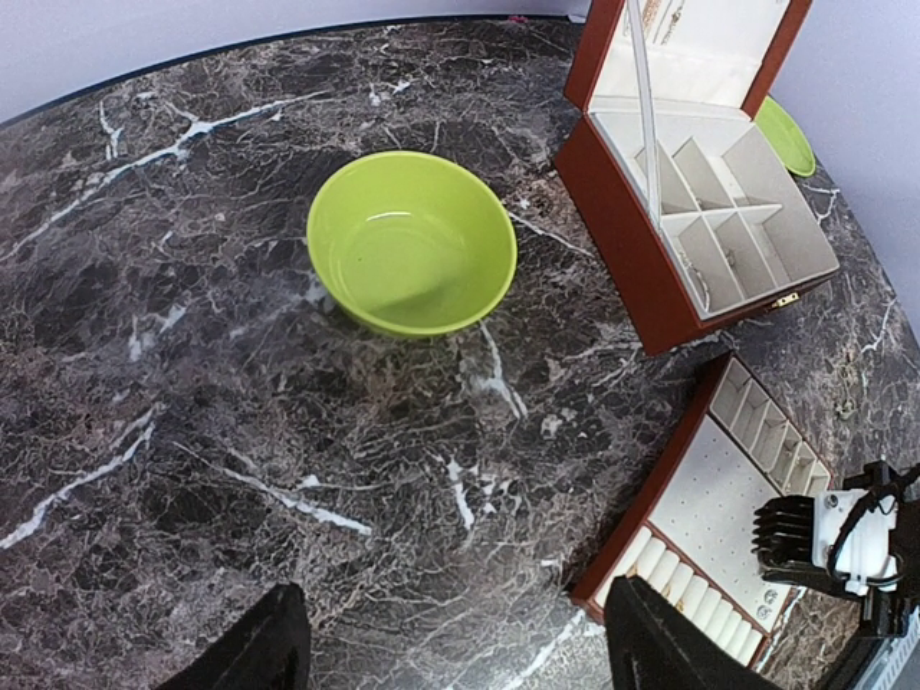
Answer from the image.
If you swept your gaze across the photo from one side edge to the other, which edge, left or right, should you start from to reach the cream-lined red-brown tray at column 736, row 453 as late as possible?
left

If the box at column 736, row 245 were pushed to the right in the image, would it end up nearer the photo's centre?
no

